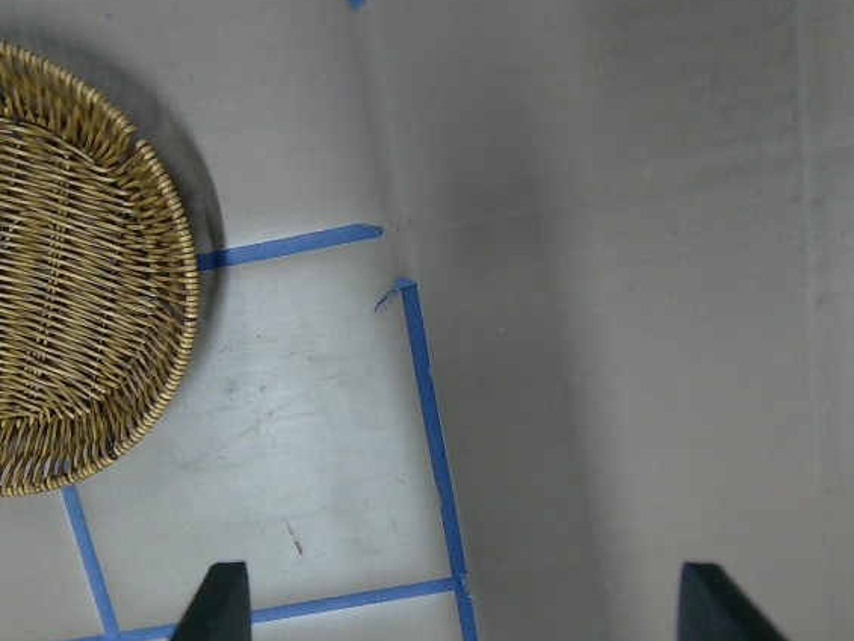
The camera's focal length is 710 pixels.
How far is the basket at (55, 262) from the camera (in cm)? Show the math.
True size ~ 23.4 cm
Opposite edges: (52, 62), (52, 489)
Size in pixels = 489 - 62 = 427 px
Distance = focal length * true size / size in pixels = 710 * 23.4 / 427 = 38.9 cm
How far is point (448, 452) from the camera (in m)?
0.446
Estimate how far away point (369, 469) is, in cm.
44.8
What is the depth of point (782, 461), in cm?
45.7
